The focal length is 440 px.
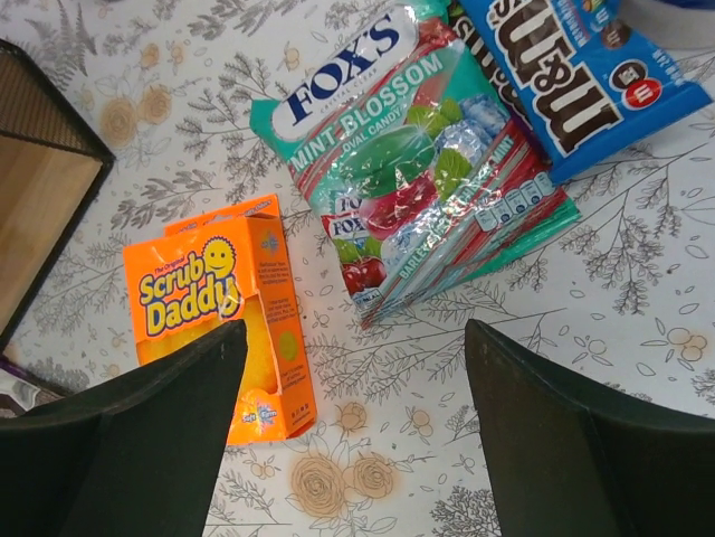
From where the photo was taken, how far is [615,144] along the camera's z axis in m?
0.192

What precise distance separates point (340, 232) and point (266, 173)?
87 mm

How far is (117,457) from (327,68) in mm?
224

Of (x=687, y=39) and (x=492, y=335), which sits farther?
(x=687, y=39)

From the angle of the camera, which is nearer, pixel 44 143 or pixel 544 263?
pixel 544 263

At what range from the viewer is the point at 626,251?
0.221 m

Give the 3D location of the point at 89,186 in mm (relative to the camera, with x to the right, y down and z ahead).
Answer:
(-215, -70, 349)

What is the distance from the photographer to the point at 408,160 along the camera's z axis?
0.747 ft

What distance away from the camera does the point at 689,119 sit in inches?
8.23

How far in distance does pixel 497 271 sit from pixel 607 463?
18.8 centimetres

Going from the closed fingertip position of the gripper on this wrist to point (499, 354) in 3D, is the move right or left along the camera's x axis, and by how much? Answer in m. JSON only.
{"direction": "right", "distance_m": 0.038}

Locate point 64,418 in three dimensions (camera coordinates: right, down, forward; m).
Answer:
(-0.045, 0.022, 0.066)

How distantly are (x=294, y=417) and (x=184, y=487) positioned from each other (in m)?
0.169

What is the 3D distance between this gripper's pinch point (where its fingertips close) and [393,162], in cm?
11.4

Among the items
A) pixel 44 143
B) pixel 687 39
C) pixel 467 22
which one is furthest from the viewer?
pixel 44 143

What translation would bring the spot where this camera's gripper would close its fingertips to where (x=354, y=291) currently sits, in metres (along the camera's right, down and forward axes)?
(0.000, -0.009, 0.106)

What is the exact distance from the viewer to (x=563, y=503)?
0.077 metres

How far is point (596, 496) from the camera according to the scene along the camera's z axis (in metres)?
0.067

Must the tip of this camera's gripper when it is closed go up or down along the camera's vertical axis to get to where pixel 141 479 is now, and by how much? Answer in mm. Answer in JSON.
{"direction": "down", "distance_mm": 18}

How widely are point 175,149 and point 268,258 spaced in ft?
0.423

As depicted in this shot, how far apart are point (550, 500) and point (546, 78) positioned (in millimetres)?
188

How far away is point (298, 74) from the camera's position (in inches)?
11.26

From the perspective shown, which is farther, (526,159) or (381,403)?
(381,403)

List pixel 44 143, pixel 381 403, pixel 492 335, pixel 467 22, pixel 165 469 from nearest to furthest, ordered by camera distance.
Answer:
1. pixel 165 469
2. pixel 492 335
3. pixel 467 22
4. pixel 381 403
5. pixel 44 143

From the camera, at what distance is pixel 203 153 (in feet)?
1.038

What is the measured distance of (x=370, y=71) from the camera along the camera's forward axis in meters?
0.232

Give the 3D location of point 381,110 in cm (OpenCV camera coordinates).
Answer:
(1.3, -8.6, 23.2)
